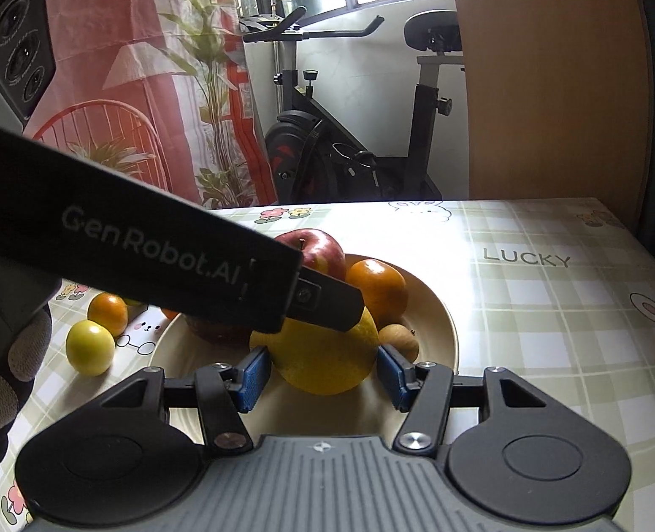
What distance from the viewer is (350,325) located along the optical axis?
4.74 inches

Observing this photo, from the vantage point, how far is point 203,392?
7.6 centimetres

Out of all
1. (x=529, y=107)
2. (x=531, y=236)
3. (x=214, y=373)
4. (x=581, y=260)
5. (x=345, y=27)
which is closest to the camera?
(x=214, y=373)

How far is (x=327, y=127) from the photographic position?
1.05 metres

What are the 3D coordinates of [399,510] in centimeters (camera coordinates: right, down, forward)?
(1.2, 3.9, 3.8)

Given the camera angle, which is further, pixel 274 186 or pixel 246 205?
pixel 274 186

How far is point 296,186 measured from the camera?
1278 mm

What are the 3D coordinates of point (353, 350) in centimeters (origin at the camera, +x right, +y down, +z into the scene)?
(1.0, 3.3, 12.1)

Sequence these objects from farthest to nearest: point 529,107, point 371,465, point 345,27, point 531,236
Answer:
point 345,27 > point 529,107 > point 531,236 > point 371,465

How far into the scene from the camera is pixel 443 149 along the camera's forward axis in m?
1.08

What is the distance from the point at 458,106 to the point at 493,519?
1.19 meters

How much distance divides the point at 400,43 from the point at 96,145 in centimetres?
105.6

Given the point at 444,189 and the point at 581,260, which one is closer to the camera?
the point at 581,260

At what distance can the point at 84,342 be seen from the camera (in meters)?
0.19

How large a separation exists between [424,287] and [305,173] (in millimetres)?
1100

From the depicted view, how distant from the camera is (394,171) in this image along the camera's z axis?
3.120 ft

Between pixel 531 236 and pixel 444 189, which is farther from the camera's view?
pixel 444 189

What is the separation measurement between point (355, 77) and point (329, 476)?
54.86 inches

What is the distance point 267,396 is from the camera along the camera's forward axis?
174 mm

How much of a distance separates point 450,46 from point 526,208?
56.7cm

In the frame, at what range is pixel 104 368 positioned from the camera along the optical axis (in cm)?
20.2

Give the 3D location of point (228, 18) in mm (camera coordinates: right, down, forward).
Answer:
(-344, -886, 827)

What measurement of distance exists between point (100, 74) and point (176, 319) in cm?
76.1
